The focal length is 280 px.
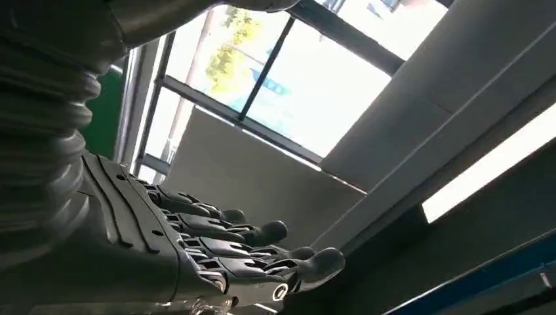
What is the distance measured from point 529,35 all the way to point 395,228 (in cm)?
214.2

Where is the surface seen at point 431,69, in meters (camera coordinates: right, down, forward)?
(1.292, -0.757, 2.375)

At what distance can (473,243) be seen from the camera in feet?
8.584

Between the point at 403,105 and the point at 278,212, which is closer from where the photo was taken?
the point at 403,105

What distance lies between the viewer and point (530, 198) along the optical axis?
2297mm

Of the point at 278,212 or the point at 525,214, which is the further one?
the point at 278,212

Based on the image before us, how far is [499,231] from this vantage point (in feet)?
8.019

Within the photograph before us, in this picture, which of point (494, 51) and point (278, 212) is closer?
point (494, 51)

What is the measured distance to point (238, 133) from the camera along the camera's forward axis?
10.110 ft

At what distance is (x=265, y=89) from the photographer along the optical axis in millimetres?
2956

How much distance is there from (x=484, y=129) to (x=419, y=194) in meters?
0.869

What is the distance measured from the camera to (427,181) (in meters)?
2.969

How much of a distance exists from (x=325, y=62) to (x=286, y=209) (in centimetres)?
185.5

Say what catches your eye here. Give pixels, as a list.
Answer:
- windows (308, 86)

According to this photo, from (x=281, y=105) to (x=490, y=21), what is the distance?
186.4 centimetres

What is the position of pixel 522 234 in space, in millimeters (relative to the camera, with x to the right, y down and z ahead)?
(1986, 611, 2288)

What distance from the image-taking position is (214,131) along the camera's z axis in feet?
10.197

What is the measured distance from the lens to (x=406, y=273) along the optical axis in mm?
3215
